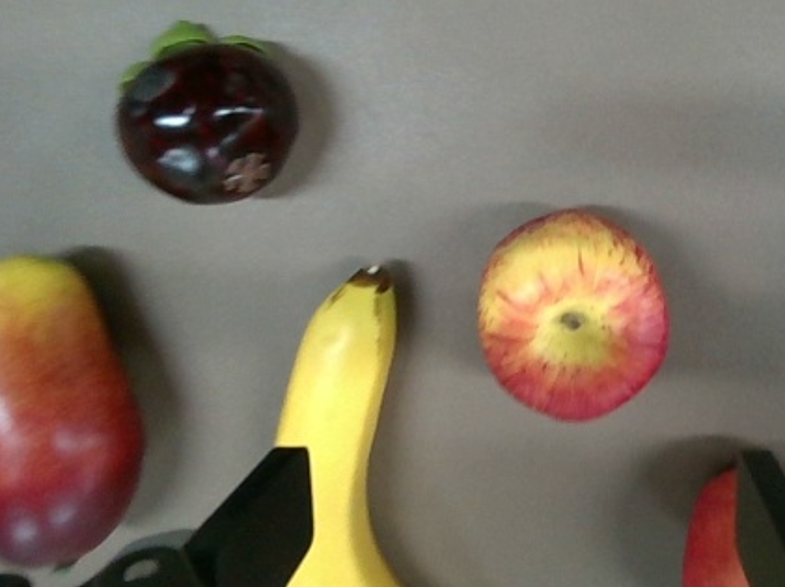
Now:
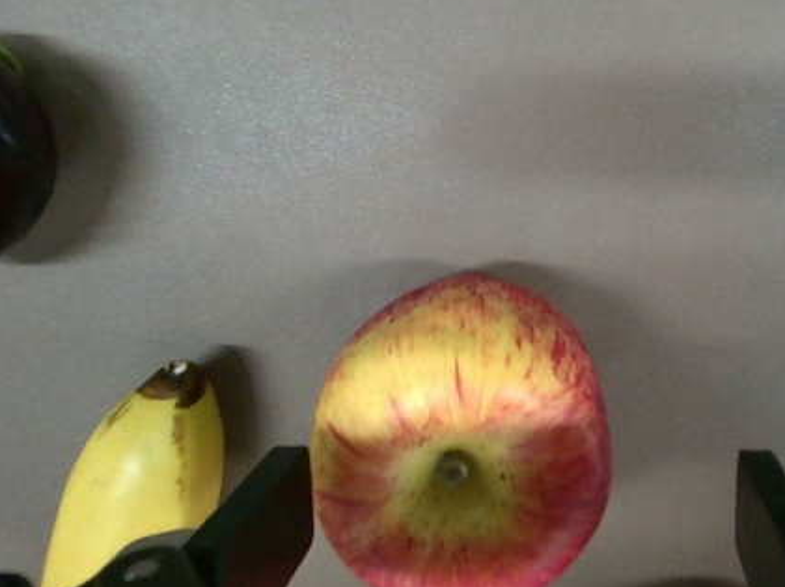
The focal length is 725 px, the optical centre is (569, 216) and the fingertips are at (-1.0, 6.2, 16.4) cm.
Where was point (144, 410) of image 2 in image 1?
[355, 294]
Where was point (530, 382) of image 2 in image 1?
[623, 267]
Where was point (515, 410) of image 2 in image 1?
[614, 284]
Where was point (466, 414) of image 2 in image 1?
[585, 284]
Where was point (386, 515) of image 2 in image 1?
[531, 348]
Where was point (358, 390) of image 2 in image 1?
[517, 269]
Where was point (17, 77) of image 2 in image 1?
[275, 69]
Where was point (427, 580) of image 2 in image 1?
[555, 391]
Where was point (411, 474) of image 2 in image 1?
[547, 323]
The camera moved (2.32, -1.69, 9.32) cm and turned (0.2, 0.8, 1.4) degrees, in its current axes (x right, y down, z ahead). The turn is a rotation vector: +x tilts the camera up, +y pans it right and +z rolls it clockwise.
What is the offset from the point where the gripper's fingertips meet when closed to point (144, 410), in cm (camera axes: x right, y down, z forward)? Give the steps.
Same point in image 1: (355, 294)
Lens distortion: small
Without the rotation = (355, 294) rotated by (-0.2, -0.8, -1.4) degrees = (346, 302)
Parallax in x = 346 - 144 = 202 px
Pixels from centre = 346 - 569 = -223 px
Depth = (focal length * move right - pixels from centre * move ahead) / parallax = (725 * 2.32 - (-223) * 9.32) / 202 = (1682 - (-2078.36)) / 202 = 3760.36 / 202 = 18.6 cm
Right of the camera = (x - centre x) * depth / focal length = (144 - 569) * 18.6 / 725 = -10.9 cm
Down from the camera = (y - centre y) * depth / focal length = (410 - 216) * 18.6 / 725 = 5.0 cm
Offset = (right, down, depth) - fingertips = (-10.9, 5.0, 18.6) - (-1.0, 6.2, 16.4) = (-9.9, -1.2, 2.2) cm
Would closing now pinch that exact spot? no
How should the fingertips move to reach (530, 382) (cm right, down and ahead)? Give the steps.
Same point in image 1: (623, 267)
Lens distortion: small
Without the rotation = (623, 267) rotated by (-0.2, -0.8, -1.4) degrees = (614, 268)
Parallax in y = 268 - 382 = -114 px
Pixels from centre = 268 - 216 = 52 px
Depth = (focal length * move down - pixels from centre * move ahead) / parallax = (725 * (-1.69) - 52 * 9.32) / (-114) = (-1225.25 - 484.64) / (-114) = -1709.89 / (-114) = 15.0 cm
Right of the camera = (x - centre x) * depth / focal length = (530 - 569) * 15.0 / 725 = -0.8 cm
Down from the camera = (y - centre y) * depth / focal length = (382 - 216) * 15.0 / 725 = 3.4 cm
Offset = (right, down, depth) - fingertips = (-0.8, 3.4, 15.0) - (-1.0, 6.2, 16.4) = (0.2, -2.8, -1.4) cm
Would closing now pinch that exact spot? no
